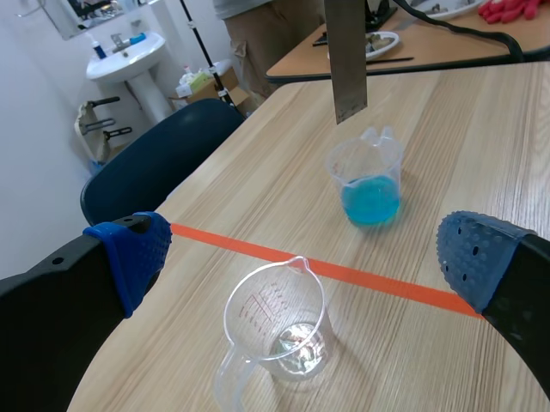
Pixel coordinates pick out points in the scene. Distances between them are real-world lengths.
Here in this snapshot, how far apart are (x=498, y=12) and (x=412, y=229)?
68.0 centimetres

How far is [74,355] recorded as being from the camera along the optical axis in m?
0.074

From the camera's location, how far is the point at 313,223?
0.481 meters

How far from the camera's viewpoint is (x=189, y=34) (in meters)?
2.247

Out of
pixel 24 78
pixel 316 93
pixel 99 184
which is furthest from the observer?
pixel 24 78

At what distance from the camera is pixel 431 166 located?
48.9 cm

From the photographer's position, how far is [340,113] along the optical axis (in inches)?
13.82

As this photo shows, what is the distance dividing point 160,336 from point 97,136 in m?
2.286

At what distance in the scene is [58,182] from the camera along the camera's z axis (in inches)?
63.76

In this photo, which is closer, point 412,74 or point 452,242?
point 452,242

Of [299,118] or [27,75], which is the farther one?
[27,75]

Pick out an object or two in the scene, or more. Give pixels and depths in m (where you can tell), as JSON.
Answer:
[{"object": "white sink", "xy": [129, 56], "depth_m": 2.300}, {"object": "empty beaker", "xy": [272, 330]}, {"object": "strip", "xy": [346, 56], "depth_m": 0.315}, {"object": "blue beaker", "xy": [370, 175]}]

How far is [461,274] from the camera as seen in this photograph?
98 mm

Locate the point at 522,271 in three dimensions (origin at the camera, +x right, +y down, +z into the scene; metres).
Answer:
(0.057, 0.014, 0.078)

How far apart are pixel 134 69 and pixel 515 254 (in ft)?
8.445

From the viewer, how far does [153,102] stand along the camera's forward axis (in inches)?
95.99

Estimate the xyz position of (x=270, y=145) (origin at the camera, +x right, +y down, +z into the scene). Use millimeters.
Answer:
(-15, -137, 686)

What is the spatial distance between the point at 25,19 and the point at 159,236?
9.112 feet
